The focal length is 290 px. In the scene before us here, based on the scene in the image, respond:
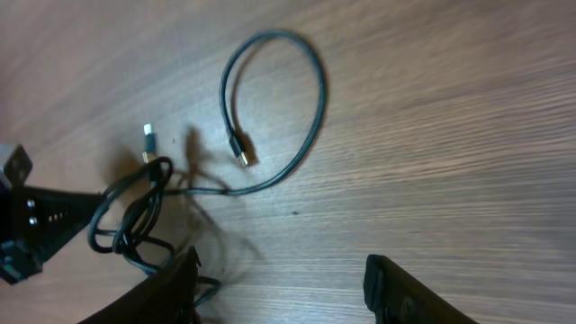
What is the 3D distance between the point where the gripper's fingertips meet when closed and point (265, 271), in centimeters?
19.1

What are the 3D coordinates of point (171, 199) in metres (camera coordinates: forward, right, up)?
(0.324, -0.127, -0.042)

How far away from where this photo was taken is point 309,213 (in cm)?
24.9

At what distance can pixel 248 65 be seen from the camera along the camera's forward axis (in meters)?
0.269

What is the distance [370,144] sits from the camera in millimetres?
223

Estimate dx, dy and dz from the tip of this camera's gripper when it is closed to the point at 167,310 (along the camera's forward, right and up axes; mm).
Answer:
(-22, -29, -3)

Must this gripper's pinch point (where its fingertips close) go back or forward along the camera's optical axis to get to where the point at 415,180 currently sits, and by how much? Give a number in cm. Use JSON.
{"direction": "forward", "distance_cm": 11.5}

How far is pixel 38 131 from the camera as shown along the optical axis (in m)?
0.454

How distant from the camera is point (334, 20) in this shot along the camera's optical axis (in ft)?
0.757

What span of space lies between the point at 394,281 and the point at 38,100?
0.569 meters

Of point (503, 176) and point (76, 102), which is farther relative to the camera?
point (76, 102)

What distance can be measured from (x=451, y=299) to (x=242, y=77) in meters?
0.245

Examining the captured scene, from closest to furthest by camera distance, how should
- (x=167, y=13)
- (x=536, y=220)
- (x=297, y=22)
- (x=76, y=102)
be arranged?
(x=536, y=220)
(x=297, y=22)
(x=167, y=13)
(x=76, y=102)

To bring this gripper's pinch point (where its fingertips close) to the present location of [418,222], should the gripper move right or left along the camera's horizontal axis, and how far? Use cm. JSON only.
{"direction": "right", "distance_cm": 9.7}

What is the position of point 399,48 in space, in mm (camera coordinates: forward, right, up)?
(210, 83, 82)

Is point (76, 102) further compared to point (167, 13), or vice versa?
point (76, 102)

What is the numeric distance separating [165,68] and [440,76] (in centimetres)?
27.0

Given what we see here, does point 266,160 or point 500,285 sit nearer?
point 500,285

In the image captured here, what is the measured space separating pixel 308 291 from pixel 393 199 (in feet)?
0.362

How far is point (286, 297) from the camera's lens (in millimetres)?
264

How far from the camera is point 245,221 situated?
28.1 centimetres

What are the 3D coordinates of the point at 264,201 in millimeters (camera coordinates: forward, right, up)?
(269, -19, -37)

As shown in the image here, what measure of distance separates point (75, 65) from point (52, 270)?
0.321 metres

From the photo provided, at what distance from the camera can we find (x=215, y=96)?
11.37 inches

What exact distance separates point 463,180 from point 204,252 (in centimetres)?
24.8

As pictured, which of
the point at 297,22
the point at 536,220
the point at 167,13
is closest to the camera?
the point at 536,220

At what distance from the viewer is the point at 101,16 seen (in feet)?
1.198
